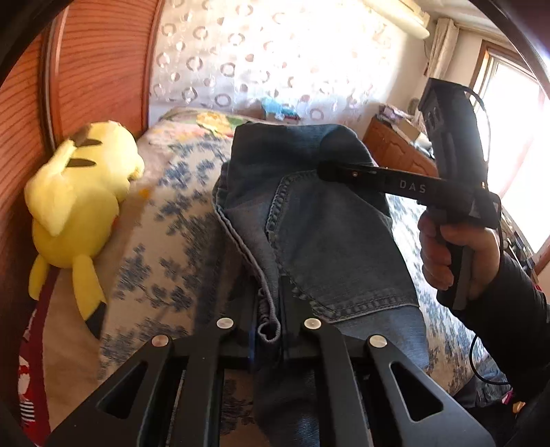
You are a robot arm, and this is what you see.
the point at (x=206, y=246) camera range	0.19 metres
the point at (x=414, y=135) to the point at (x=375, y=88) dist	0.64 metres
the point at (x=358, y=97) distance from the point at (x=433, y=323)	2.10 metres
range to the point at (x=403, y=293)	0.13 metres
